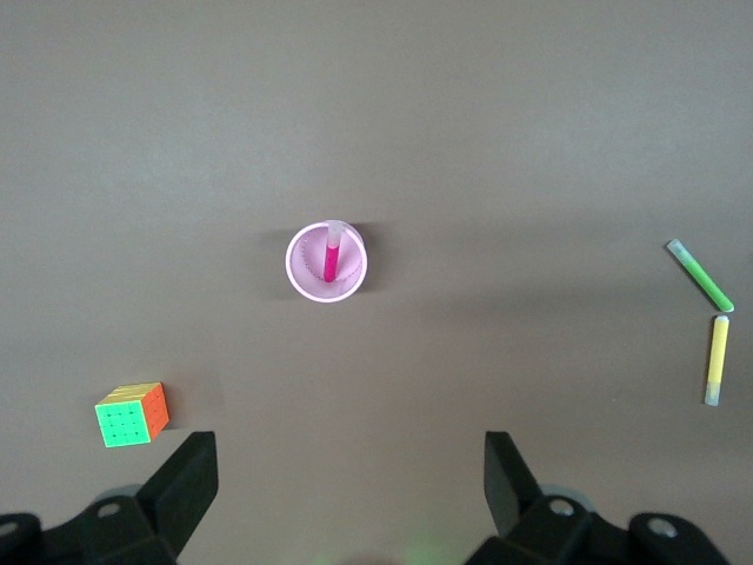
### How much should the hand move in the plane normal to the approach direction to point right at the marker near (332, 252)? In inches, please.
Go 1.8 inches to the left and 2.8 inches up.

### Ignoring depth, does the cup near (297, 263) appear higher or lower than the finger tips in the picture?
The cup near (297, 263) is higher in the picture.

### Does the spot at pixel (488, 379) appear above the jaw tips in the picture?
Yes.

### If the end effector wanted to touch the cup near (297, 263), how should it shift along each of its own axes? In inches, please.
In the end effector's own frame, reaching the cup near (297, 263) takes a move of 3.6 inches to the left, 2.3 inches up and 15.6 inches forward.

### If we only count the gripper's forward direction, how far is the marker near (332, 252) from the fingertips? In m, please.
Approximately 0.379 meters.

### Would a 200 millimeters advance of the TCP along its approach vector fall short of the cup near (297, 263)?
Yes

